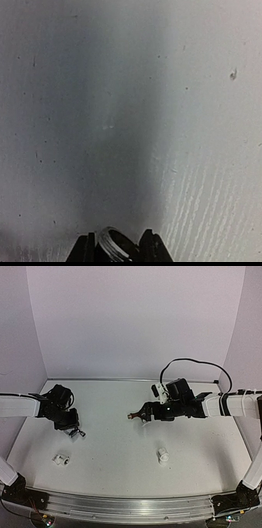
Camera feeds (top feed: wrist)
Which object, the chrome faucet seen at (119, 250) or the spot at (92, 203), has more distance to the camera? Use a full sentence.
Of the pair the chrome faucet seen at (119, 250) and the spot at (92, 203), the one farther out is the spot at (92, 203).
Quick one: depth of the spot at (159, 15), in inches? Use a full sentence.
Relative to the camera, the spot at (159, 15) sits at a depth of 3.8 inches.
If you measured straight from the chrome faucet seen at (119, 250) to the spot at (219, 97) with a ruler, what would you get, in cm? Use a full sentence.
As the crow flies, the chrome faucet seen at (119, 250) to the spot at (219, 97) is 7.4 centimetres.
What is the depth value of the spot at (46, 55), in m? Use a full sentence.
From the lens, the spot at (46, 55) is about 0.091 metres away.
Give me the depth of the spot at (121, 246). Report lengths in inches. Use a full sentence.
The camera sees the spot at (121, 246) at a depth of 3.3 inches.
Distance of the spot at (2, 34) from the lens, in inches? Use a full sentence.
Along the camera's viewing axis, the spot at (2, 34) is 3.4 inches out.
